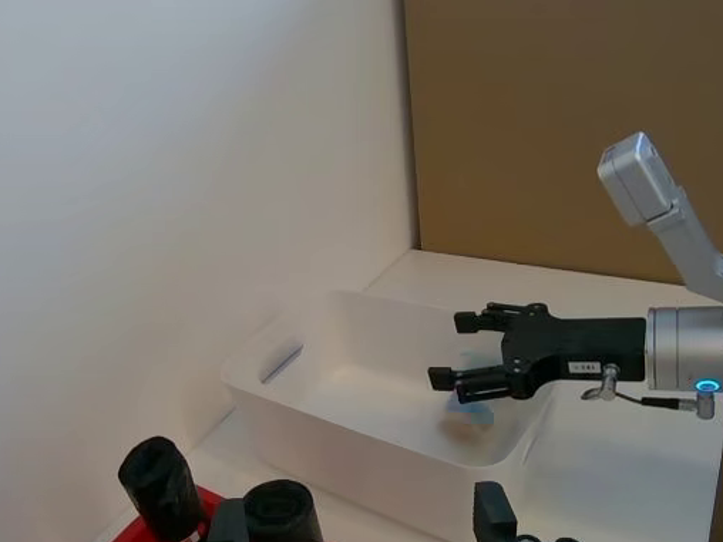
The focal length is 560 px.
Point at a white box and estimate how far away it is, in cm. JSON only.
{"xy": [339, 404], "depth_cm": 66.5}
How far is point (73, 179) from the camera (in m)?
0.465
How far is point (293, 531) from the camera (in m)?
0.335
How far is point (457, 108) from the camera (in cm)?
82.6
